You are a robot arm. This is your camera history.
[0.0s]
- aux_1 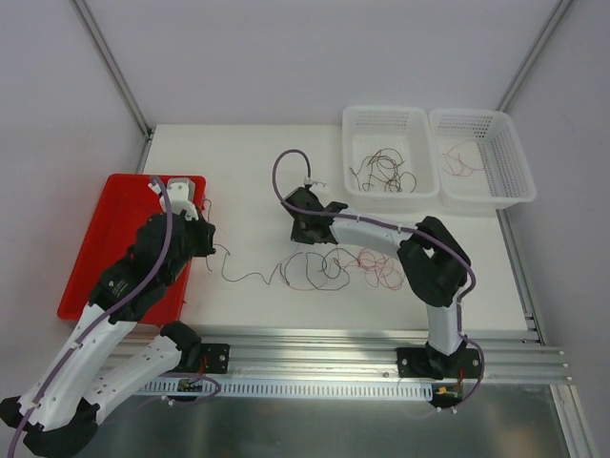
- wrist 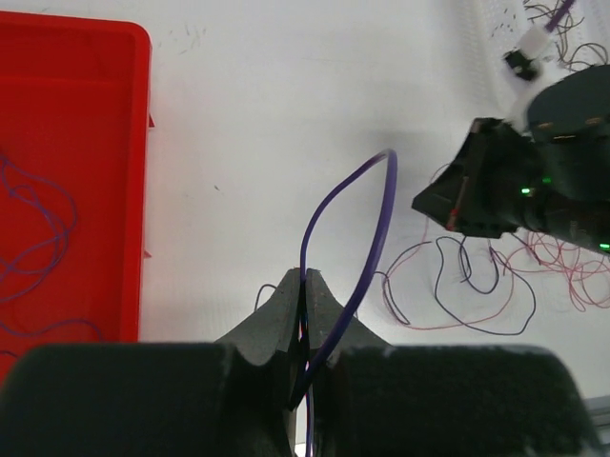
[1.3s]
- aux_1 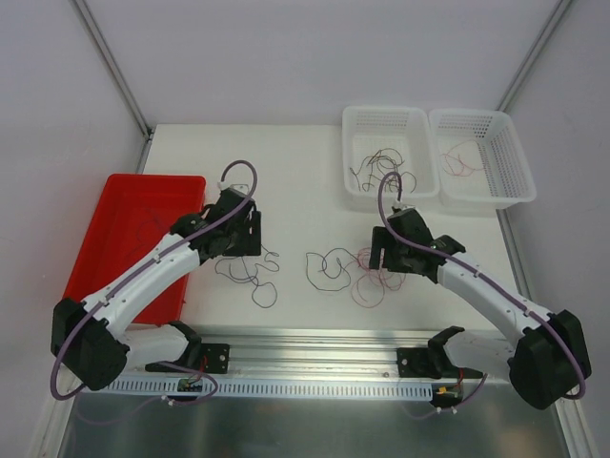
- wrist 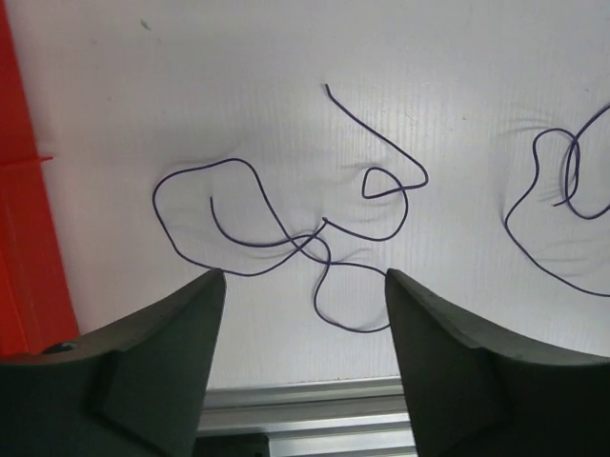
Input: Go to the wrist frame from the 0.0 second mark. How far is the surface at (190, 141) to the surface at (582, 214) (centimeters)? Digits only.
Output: 37.6
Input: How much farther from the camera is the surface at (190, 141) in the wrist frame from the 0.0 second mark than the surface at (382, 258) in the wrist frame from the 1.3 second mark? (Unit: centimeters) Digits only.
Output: 14.7
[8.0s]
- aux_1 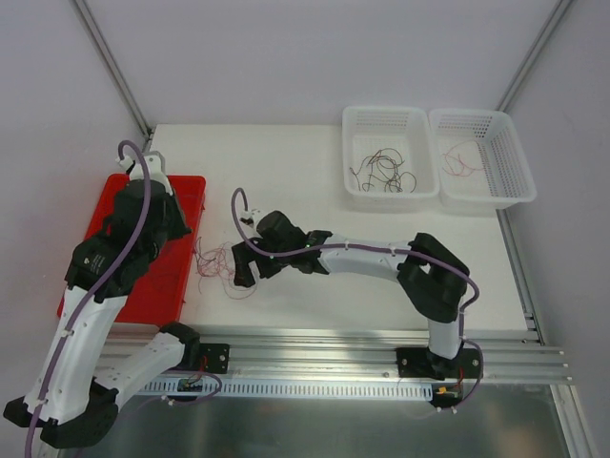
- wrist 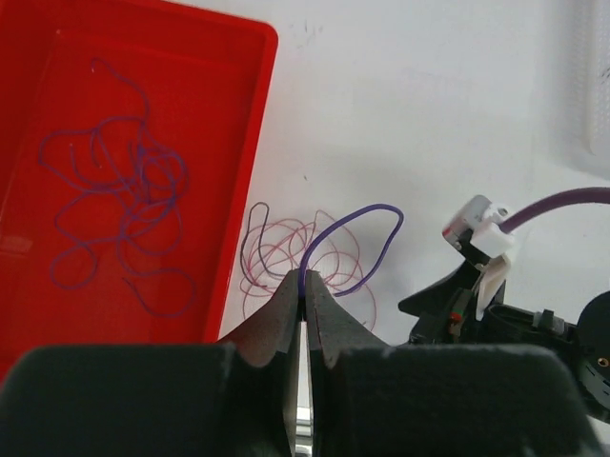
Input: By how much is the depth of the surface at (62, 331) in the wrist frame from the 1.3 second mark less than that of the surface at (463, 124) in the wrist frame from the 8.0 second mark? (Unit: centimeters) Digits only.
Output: 23.3
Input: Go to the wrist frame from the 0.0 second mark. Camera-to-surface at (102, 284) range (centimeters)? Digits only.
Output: 37.3
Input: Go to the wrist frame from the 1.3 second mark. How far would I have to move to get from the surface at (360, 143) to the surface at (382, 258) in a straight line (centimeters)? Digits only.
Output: 8.8
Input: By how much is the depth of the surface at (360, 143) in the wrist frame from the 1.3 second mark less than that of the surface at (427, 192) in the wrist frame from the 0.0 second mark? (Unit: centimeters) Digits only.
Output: 11.5
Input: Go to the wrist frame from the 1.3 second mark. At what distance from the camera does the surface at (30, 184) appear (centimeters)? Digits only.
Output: 23.1
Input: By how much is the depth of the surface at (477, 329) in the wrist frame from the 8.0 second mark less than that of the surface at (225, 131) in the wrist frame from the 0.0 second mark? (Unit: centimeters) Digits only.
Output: 16.9
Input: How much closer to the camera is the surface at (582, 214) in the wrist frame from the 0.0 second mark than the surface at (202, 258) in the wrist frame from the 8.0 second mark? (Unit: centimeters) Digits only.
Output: 21.7
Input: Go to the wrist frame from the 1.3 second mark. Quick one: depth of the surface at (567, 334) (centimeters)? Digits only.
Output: 30.3
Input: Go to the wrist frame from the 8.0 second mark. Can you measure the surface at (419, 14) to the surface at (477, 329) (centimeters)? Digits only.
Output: 45.2
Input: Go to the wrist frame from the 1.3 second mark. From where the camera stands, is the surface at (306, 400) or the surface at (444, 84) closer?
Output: surface at (444, 84)
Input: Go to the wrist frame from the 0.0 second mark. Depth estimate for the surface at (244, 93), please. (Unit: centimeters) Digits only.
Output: 45.1
